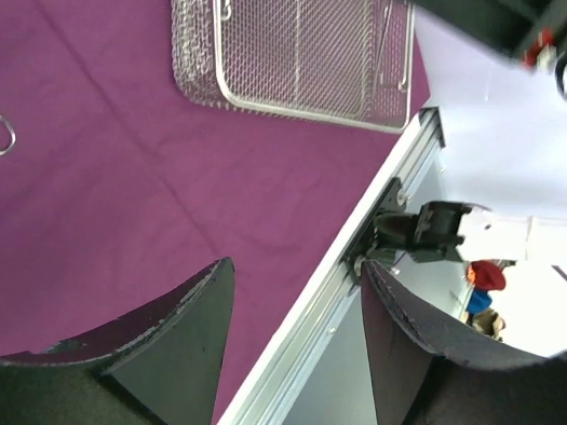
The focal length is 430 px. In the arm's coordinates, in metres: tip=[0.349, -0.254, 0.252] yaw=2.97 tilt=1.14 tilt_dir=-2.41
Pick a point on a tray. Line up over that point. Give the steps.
Tray: pixel (294, 30)
Where the gripper would land: (36, 222)
Offset right in the picture ≈ 0.269 m
Offset up in the picture ≈ 0.200 m
Picture right, in the arm's axes = (cos(yaw), sin(yaw)) = (cos(2.97), sin(2.97)) = (-0.985, 0.171)
Picture up, in the arm's axes = (-sin(yaw), cos(yaw)) = (-0.171, -0.985)
Move = offset right · picture right + offset up · picture up = 0.269 · (-0.985, 0.171) + 0.200 · (-0.171, -0.985) = (-0.299, -0.151) m
New position = tip + move = (0.349, -0.254) + (-0.299, -0.151) = (0.050, -0.405) m
Distance to move = √((-0.299)² + (-0.151)²) = 0.335 m
Lined up to begin with (within 0.02 m)? 0.335 ≥ 0.02, so no
